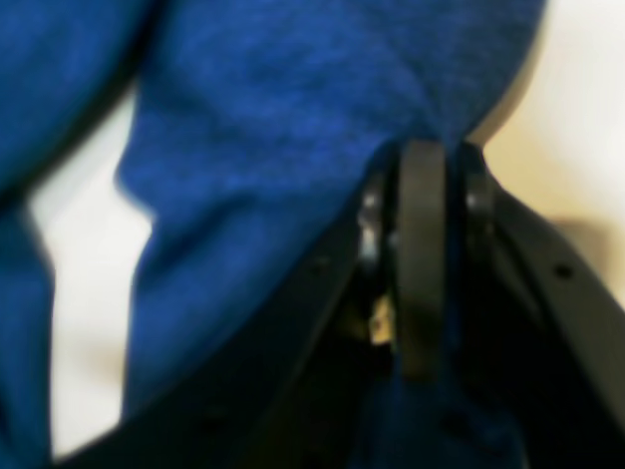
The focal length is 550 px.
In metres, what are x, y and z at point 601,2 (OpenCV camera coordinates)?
(0.062, -0.051, 0.108)

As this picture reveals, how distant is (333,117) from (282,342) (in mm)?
66

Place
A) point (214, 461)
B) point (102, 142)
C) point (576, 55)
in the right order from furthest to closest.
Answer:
point (102, 142)
point (576, 55)
point (214, 461)

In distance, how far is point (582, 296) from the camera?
0.228 feet

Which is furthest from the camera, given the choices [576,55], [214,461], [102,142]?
[102,142]

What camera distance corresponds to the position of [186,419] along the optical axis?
62mm

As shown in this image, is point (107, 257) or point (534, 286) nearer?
point (534, 286)

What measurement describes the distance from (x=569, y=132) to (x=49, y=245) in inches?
5.48

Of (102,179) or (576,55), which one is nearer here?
(576,55)

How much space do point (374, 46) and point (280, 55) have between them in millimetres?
22

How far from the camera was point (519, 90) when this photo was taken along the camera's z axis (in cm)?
11.3

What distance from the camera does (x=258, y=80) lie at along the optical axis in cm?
13.0

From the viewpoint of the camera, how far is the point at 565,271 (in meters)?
0.08

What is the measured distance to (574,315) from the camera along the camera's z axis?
0.07m

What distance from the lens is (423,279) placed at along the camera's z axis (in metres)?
0.09

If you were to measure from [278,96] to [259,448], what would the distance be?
88mm

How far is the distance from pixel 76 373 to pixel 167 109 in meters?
0.08

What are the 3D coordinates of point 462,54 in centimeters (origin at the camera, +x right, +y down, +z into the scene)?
(3.2, -3.9, 11.3)

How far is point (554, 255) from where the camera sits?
0.259 ft

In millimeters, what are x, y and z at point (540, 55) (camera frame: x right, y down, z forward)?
(49, -39, 111)

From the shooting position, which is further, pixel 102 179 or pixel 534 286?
pixel 102 179

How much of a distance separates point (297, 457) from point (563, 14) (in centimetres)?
10.2

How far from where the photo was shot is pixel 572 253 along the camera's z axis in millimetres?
79
